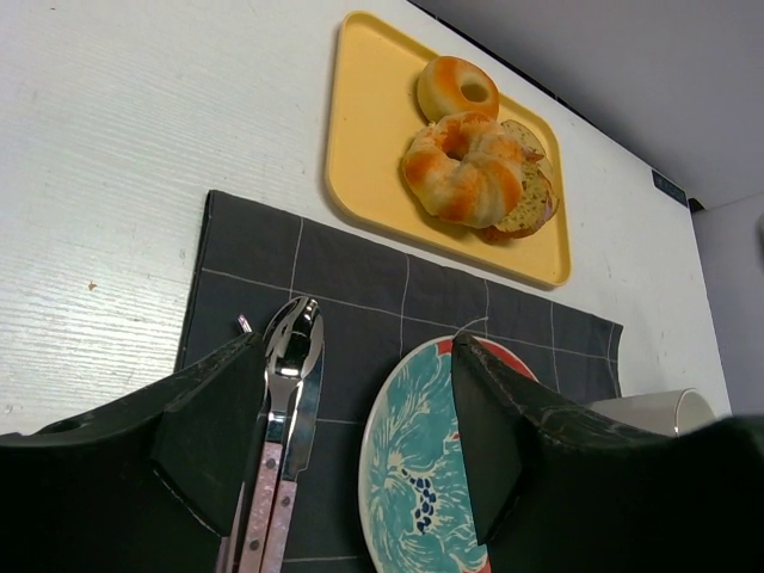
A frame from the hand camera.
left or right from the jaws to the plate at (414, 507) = right
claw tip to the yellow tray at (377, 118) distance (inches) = 13
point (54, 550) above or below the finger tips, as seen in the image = below
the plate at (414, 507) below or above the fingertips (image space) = below
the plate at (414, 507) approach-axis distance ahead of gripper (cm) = 1
